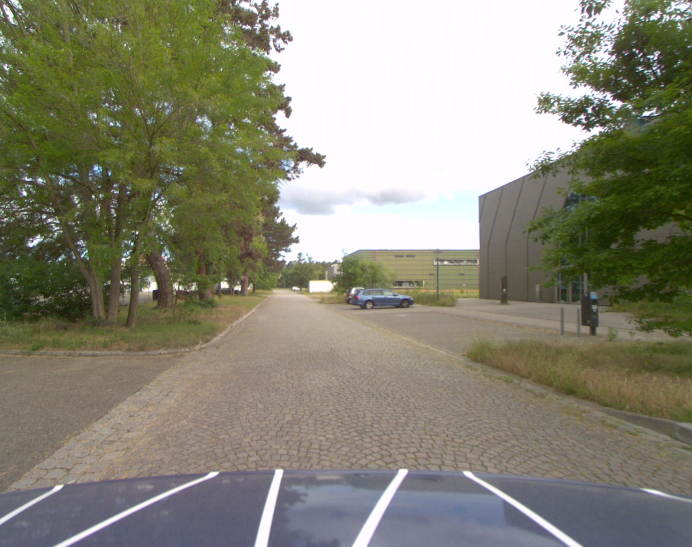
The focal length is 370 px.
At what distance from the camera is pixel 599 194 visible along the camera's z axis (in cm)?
738

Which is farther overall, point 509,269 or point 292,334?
point 509,269

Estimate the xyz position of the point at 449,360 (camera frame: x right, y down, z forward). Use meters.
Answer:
(2.46, 2.19, 9.72)

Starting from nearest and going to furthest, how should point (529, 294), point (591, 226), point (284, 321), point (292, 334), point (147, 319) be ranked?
point (591, 226), point (292, 334), point (147, 319), point (284, 321), point (529, 294)

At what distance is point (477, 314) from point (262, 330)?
1377 centimetres

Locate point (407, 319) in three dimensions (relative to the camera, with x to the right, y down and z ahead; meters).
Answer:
(3.04, 2.46, 20.21)

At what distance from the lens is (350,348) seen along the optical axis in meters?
10.4

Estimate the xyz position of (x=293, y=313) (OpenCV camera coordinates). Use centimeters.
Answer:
(-351, 254, 2308)

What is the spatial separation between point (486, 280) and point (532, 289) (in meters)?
6.24

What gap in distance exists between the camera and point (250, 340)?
11.4 metres

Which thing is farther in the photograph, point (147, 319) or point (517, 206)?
point (517, 206)

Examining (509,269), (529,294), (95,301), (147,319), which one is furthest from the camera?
(509,269)

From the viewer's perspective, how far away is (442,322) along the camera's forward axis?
18.6 meters

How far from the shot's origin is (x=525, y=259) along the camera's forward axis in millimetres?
31910

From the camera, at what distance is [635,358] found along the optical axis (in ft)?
30.1

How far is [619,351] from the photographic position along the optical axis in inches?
393

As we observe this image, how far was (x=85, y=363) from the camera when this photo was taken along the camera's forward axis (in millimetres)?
7268

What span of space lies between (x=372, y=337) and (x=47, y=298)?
34.5ft

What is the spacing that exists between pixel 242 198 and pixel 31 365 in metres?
5.89

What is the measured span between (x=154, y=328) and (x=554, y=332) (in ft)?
47.7

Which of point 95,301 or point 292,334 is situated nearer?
point 95,301

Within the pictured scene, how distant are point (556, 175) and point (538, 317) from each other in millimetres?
14876

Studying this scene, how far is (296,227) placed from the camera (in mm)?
47408
